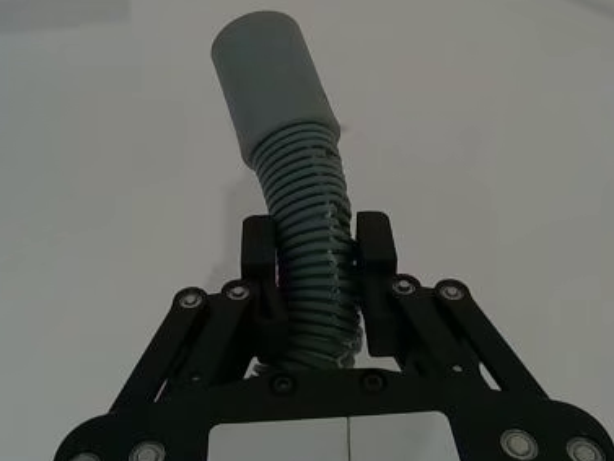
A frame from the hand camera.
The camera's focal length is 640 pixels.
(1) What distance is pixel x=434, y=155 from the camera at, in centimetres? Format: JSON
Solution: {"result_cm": 24.5}
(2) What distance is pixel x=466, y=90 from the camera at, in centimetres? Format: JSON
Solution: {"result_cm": 25.8}
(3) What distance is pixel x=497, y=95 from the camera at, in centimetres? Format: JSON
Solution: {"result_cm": 25.7}
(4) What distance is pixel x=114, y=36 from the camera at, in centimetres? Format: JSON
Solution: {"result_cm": 27.0}
